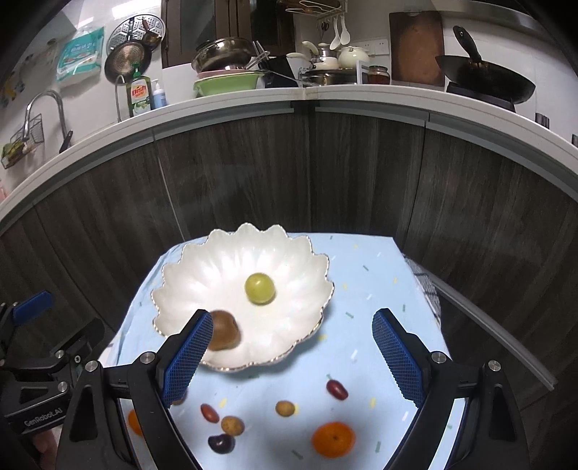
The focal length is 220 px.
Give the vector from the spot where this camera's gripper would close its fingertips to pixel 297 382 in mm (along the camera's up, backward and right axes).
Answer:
(-138, -125, 5)

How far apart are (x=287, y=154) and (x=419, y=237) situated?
0.441 metres

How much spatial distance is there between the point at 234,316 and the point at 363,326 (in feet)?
0.667

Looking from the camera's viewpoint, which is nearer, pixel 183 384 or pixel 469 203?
pixel 183 384

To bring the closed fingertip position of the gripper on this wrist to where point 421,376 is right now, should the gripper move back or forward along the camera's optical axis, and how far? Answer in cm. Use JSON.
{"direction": "back", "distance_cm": 7.0}

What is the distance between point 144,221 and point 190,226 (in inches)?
5.36

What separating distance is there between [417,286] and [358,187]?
1.001 feet

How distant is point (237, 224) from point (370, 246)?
0.397 meters

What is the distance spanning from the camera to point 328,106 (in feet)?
1.674

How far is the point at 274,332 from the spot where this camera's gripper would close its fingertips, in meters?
0.204

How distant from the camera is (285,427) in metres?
0.203

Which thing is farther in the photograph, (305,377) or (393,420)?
(305,377)

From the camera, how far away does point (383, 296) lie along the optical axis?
1.160ft

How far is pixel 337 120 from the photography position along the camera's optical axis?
1.659 feet

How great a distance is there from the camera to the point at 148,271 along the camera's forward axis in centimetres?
55.9

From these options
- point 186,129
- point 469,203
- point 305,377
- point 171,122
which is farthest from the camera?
point 186,129

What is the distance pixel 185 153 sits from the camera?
0.470 meters

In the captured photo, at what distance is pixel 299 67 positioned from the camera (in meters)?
0.880

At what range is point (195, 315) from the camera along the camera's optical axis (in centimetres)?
9.9

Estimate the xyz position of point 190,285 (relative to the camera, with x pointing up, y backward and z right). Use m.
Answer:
(-0.066, -0.371, -0.183)

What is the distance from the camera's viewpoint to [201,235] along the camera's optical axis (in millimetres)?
612

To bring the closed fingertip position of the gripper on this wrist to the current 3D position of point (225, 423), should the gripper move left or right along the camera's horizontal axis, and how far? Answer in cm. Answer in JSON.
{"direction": "left", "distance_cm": 7.8}

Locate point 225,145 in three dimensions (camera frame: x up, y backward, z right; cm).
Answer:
(26.7, -51.8, -17.3)

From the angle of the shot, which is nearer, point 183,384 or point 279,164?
point 183,384

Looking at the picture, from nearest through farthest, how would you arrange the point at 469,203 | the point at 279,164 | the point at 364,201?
the point at 469,203, the point at 364,201, the point at 279,164

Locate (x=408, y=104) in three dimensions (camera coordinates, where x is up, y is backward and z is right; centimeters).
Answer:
(27.0, -31.0, 21.7)

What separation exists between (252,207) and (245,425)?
1.880ft
